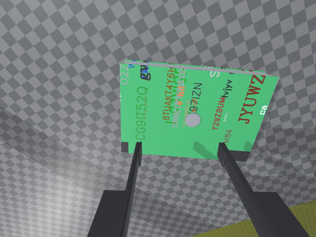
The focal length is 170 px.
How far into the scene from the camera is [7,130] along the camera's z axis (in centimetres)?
27.1

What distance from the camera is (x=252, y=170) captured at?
0.29m

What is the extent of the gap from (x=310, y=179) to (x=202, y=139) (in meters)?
0.23

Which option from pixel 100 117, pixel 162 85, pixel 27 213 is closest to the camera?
pixel 162 85

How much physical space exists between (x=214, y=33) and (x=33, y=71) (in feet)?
0.77

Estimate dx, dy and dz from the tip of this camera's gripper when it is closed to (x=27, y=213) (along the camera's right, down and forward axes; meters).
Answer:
(-0.289, 0.172, 0.218)

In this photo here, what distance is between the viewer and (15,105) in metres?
0.25

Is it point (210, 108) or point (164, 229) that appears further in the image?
point (164, 229)

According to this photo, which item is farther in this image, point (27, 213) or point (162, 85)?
point (27, 213)

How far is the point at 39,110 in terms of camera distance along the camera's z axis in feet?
0.83

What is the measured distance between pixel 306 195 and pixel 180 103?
313 millimetres

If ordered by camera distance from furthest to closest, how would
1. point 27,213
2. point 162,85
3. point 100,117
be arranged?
1. point 27,213
2. point 100,117
3. point 162,85

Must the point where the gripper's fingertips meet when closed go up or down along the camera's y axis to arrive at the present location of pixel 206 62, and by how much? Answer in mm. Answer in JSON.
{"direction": "up", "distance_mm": 95}

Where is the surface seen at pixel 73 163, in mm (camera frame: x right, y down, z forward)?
(-144, 76, 297)

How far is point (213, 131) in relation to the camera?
0.23 metres

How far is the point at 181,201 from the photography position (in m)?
0.33

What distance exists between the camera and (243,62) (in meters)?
0.22

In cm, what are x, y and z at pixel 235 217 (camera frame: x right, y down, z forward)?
(15.7, 20.1, 35.2)

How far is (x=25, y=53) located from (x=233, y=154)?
0.996 feet

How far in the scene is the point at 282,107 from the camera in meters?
0.24

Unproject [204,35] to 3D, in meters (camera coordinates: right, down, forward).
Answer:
(0.055, -0.098, 0.206)

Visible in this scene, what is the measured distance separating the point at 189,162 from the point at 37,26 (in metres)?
0.28

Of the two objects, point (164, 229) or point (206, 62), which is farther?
point (164, 229)

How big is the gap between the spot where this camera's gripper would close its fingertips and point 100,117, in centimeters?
15.6

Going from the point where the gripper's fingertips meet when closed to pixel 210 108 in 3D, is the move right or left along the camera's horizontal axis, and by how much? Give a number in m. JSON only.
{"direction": "right", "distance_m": 0.046}

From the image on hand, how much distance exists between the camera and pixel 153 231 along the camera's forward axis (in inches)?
14.89

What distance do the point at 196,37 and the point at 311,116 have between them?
203 millimetres
